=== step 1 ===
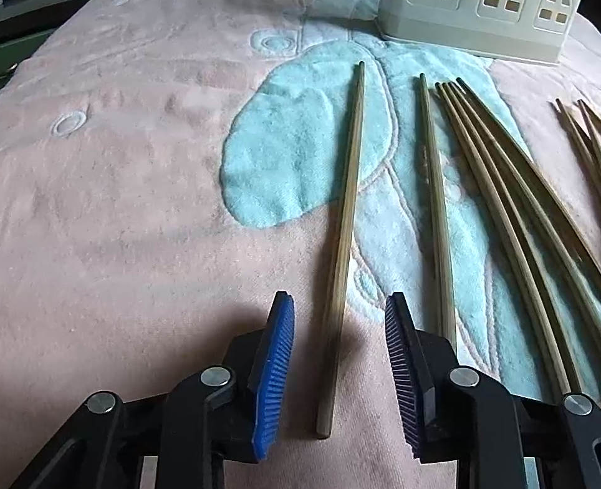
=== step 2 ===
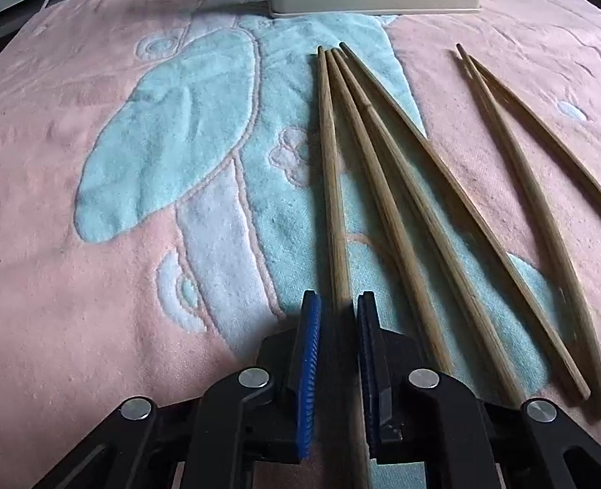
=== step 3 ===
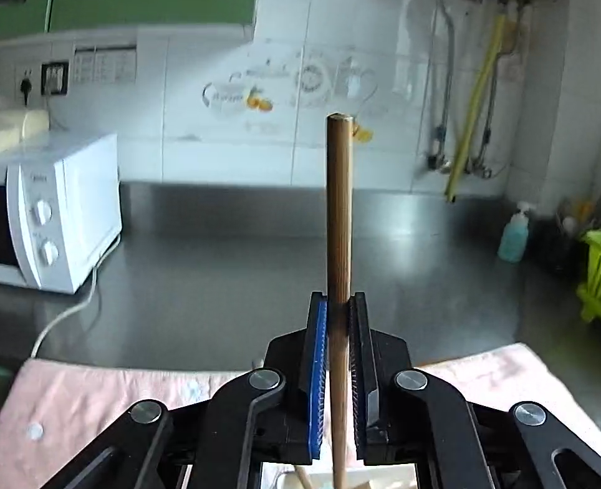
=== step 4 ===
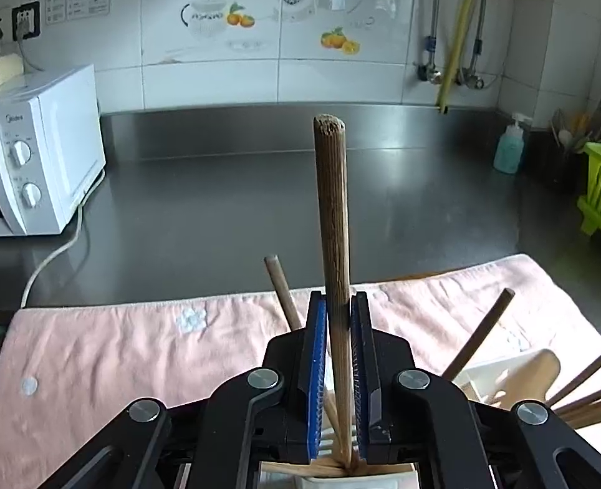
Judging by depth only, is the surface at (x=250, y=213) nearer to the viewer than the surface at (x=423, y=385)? Nope
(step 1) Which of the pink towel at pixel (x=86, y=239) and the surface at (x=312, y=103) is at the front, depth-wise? pink towel at pixel (x=86, y=239)
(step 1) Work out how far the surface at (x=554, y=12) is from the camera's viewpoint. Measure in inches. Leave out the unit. 9.7
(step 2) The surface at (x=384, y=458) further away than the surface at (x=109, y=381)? Nope
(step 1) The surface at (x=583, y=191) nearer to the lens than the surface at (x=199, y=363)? Nope
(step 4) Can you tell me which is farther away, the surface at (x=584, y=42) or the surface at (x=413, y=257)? surface at (x=584, y=42)
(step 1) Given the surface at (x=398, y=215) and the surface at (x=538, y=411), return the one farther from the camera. surface at (x=398, y=215)
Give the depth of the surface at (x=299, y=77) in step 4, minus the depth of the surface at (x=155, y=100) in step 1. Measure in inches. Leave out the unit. 25.4
